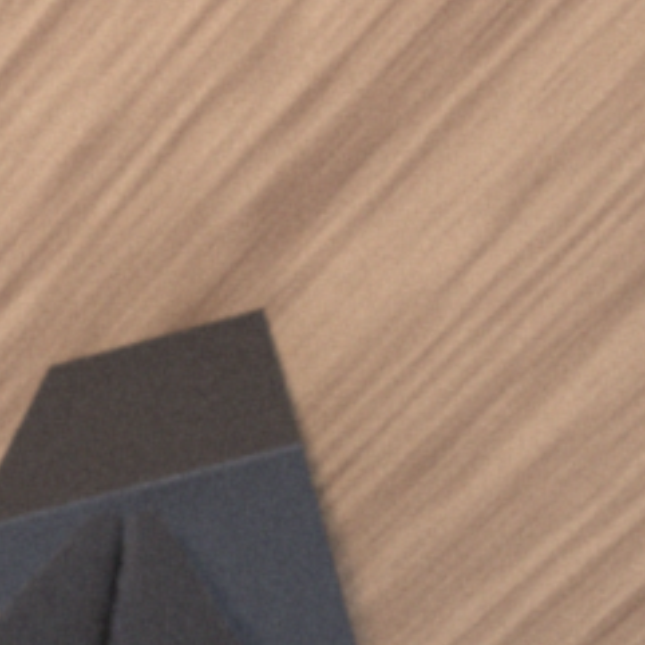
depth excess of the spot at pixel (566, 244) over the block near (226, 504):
85 mm
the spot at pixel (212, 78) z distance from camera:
202 mm
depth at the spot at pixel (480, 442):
236 mm
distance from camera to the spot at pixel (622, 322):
232 mm
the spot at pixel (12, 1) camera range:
191 mm
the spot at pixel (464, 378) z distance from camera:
231 mm
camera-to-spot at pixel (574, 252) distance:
225 mm
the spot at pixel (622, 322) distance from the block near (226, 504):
132 mm
